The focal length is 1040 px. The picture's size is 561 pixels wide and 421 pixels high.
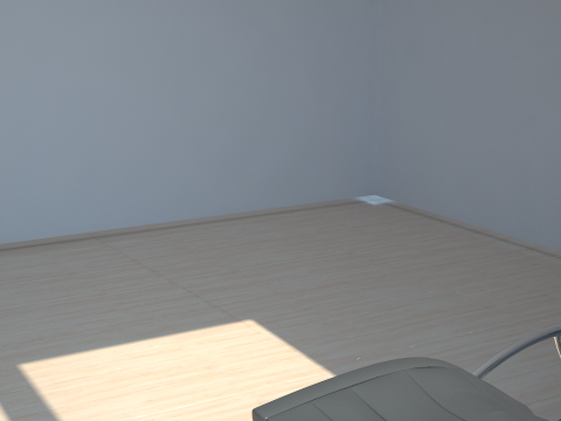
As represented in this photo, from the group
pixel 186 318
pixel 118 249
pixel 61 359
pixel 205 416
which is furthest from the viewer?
pixel 118 249

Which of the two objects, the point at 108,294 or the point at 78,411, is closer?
the point at 78,411

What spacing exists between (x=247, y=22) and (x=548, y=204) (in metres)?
2.35

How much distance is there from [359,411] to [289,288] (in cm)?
327

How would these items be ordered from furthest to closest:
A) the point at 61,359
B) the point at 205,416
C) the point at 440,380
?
1. the point at 61,359
2. the point at 205,416
3. the point at 440,380

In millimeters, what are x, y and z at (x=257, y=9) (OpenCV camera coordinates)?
(-157, -1383, 7115)

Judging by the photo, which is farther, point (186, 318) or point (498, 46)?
point (498, 46)

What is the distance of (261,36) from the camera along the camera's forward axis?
282 inches

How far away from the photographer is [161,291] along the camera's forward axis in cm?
569

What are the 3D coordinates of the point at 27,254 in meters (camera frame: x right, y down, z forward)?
(-1.56, 0.27, 6.38)

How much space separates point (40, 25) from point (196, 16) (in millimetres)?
1087

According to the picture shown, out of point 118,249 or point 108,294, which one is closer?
point 108,294

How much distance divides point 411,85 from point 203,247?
2.03 meters

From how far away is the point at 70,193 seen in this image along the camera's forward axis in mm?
6641

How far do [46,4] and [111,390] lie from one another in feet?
9.49

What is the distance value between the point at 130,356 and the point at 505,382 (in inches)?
66.0

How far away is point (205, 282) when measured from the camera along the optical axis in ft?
19.2

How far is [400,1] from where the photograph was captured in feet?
24.5

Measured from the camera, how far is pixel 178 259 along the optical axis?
633 cm

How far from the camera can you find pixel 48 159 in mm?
6518

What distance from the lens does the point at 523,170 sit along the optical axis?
6.64 m

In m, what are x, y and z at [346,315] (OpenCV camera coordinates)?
(0.34, 0.54, 5.35)

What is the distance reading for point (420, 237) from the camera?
6.90m
